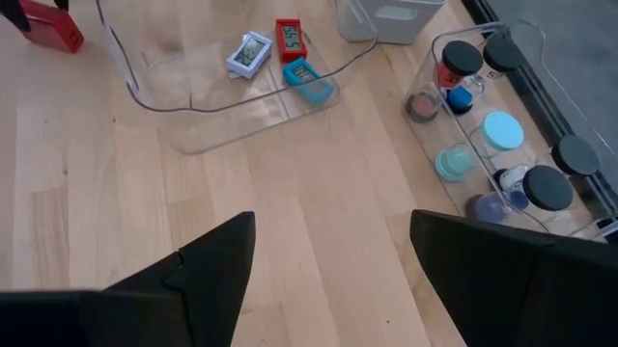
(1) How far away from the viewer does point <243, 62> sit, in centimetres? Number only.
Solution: 41
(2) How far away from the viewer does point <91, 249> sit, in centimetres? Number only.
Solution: 31
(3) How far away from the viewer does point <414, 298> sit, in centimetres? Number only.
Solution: 34
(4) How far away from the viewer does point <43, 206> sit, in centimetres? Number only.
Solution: 32
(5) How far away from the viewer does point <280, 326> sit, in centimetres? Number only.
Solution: 31
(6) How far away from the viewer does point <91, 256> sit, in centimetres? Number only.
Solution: 31
